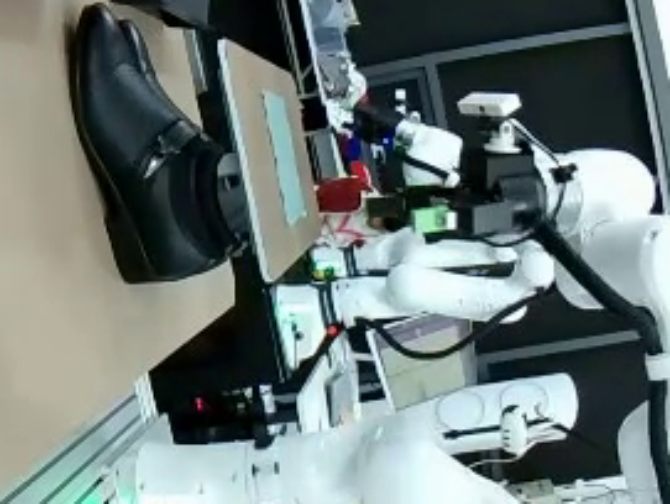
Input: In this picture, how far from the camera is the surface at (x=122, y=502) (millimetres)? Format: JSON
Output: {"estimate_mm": 1014}
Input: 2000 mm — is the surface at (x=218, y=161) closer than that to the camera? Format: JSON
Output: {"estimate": true}
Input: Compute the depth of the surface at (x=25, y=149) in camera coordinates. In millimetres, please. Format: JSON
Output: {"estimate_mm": 659}
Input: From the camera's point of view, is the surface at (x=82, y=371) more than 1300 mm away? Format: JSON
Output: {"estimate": false}
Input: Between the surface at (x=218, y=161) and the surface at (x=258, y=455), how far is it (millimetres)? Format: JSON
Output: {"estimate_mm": 396}
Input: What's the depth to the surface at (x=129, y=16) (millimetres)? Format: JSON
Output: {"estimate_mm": 994}
